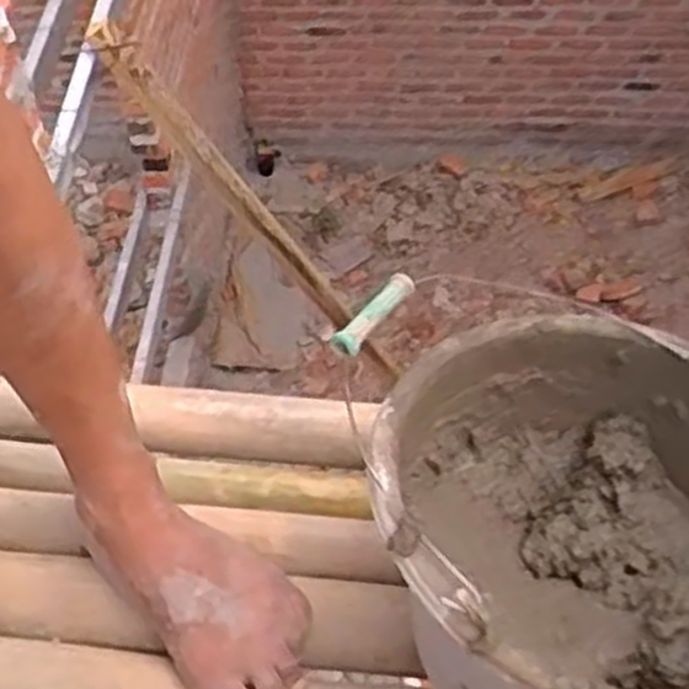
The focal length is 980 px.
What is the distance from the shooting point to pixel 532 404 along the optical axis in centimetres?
72.4

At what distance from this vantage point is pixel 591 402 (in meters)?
0.71

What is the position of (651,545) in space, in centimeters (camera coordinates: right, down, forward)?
(20.7, 13.7, 68.5)

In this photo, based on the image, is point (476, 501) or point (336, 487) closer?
point (476, 501)

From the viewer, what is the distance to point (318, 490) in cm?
83.6

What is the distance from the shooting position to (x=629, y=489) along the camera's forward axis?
68.3cm

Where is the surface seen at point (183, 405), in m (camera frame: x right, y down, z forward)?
(-0.146, 0.055, 0.884)

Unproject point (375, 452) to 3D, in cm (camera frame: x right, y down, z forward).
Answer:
(1.9, 6.5, 59.4)

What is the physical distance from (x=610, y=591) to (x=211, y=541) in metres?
0.28

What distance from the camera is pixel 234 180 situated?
2.63 metres

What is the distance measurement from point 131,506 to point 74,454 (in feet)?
0.17

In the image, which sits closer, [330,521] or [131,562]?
[131,562]

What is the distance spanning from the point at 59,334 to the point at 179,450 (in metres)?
0.30

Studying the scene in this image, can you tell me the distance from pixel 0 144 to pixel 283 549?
41.2cm

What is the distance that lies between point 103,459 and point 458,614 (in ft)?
0.88

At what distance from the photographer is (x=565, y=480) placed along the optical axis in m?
0.72

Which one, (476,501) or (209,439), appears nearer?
(476,501)

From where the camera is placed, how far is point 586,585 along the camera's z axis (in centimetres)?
67.2

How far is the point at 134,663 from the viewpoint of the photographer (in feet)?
2.32

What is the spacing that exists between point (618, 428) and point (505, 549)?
115 mm

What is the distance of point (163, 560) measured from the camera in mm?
684
